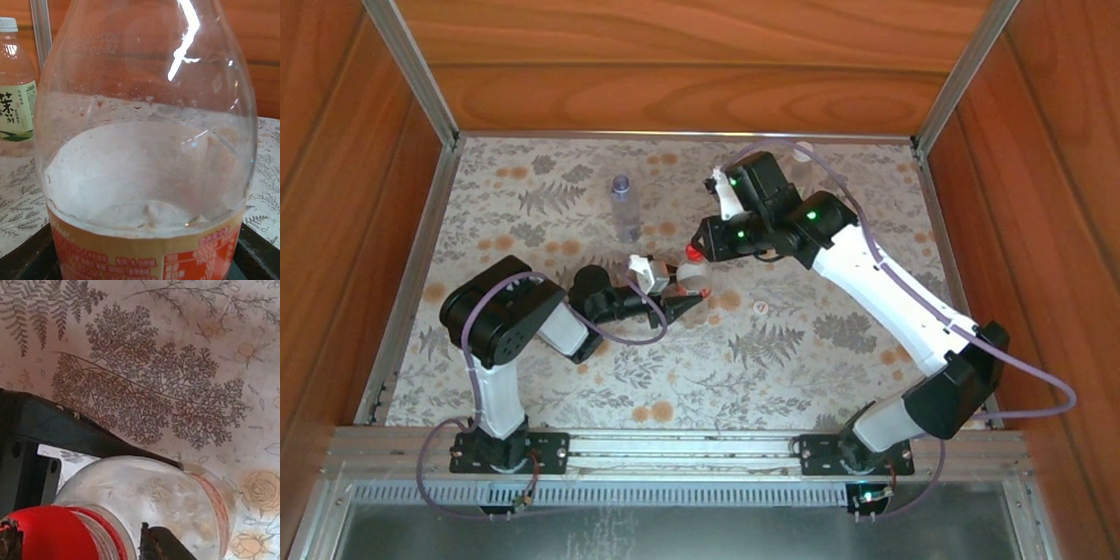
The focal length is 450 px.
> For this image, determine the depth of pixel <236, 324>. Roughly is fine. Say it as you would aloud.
Thirty-four centimetres
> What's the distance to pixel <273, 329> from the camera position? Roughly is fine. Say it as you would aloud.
Thirty-three centimetres
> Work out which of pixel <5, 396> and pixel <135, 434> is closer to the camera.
Pixel <5, 396>
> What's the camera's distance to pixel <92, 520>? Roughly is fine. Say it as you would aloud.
Twelve centimetres
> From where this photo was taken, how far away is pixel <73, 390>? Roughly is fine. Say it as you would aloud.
Thirty-seven centimetres
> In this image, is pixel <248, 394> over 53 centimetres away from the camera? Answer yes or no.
No
